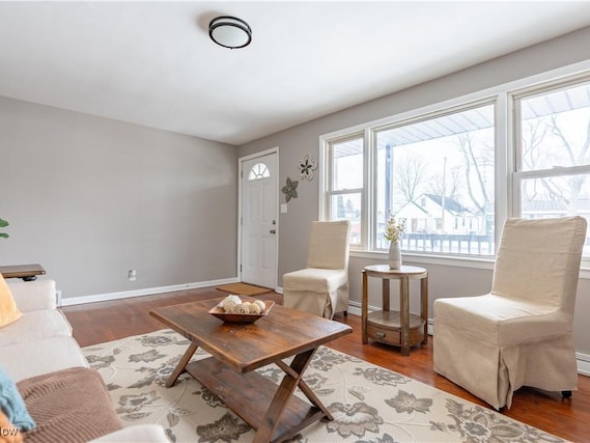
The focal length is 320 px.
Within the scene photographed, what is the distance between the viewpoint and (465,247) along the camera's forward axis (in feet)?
9.13

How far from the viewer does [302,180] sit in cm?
422

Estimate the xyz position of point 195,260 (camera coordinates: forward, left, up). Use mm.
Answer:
(4830, 1516, -597)

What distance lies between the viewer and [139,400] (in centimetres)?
169

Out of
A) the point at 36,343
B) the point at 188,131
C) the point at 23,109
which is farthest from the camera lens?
the point at 188,131

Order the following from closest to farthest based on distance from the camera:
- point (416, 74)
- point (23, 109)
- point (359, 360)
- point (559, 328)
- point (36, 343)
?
point (36, 343) → point (559, 328) → point (359, 360) → point (416, 74) → point (23, 109)

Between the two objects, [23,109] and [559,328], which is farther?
[23,109]

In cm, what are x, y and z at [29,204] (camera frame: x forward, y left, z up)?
(349, 294, 18)

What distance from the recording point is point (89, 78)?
2.94 m

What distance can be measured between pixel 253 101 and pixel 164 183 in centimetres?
191

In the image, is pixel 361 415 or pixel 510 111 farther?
pixel 510 111

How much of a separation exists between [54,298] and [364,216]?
2.81m

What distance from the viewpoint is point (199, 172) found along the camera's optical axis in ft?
16.1

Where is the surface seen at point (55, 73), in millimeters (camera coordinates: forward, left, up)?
(2835, 2151, 1331)

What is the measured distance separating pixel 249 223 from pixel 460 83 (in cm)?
346

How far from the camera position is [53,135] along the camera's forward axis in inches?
143

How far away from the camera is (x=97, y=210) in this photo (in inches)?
156

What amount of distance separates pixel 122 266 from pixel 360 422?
3.68 meters

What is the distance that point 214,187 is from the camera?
5055 mm

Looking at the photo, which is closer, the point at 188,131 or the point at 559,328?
the point at 559,328

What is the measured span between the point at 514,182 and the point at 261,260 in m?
3.42

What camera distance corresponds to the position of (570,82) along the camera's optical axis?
7.45ft

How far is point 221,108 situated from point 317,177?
4.62ft
